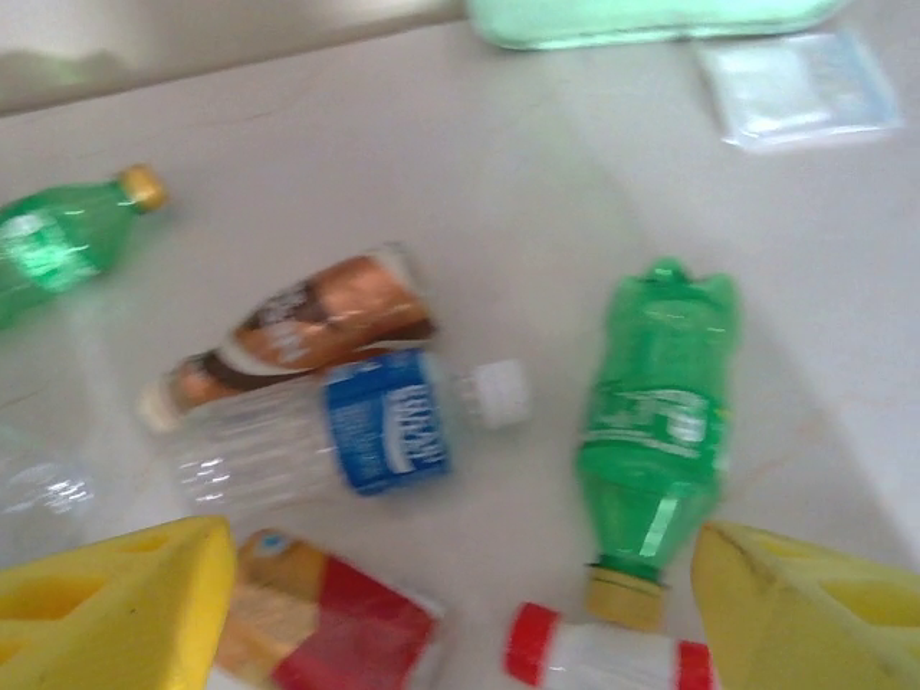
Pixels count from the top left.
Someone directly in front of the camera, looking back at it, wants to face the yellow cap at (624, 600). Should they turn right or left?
left

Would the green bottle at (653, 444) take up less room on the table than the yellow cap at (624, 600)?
no

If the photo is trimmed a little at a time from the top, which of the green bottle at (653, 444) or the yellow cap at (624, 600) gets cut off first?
the green bottle

